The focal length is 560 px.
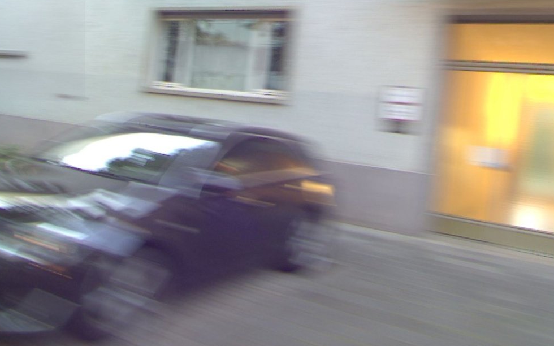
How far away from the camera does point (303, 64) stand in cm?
898

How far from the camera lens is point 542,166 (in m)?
7.74

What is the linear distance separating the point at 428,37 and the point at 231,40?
12.6 feet

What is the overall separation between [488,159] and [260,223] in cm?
438

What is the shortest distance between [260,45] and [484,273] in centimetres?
517

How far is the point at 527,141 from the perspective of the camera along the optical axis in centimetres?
771

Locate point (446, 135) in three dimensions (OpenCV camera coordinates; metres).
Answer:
(2.41, -0.51, 8.06)

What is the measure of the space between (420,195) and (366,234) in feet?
3.15

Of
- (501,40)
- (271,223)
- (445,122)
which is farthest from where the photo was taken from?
(501,40)

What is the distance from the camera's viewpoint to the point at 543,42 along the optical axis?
10.7m

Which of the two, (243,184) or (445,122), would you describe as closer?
(243,184)

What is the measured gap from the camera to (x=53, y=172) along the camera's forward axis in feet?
13.0

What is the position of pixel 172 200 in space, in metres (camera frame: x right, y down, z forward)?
(-0.73, 0.18, 3.84)

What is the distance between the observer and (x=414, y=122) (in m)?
8.17

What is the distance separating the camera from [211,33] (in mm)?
10591

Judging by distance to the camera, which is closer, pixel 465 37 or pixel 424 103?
pixel 424 103

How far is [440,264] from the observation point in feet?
21.6

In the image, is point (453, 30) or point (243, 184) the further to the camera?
point (453, 30)

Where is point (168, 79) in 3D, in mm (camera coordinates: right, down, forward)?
(-2522, -2082, 12698)

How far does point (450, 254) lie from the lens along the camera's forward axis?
7193 mm

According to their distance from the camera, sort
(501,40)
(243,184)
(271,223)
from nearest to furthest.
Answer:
1. (243,184)
2. (271,223)
3. (501,40)

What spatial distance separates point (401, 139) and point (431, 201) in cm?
98

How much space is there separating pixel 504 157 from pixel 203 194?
5.18m
